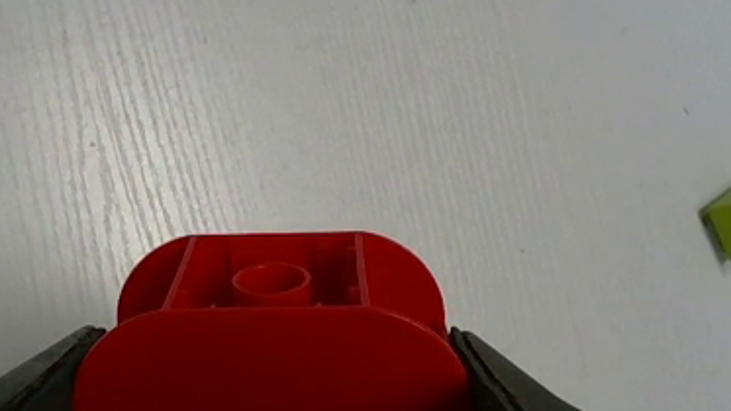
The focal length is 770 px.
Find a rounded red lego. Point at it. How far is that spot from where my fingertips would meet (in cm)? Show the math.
Where the fingertips would meet: at (277, 349), depth: about 14.9 cm
Rounded red lego: at (277, 370), depth: about 11.7 cm
Ahead = object depth - fingertip depth = 11.7 - 14.9 = -3.2 cm
Right of the fingertips: about 0.1 cm
Down from the fingertips: about 0.0 cm
Distance = sqrt(ahead^2 + right^2 + down^2) = sqrt((-3.2)^2 + 0.1^2 + 0.0^2) = 3.2 cm
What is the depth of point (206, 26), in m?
0.289
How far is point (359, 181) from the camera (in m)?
0.309
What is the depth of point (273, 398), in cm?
11.9
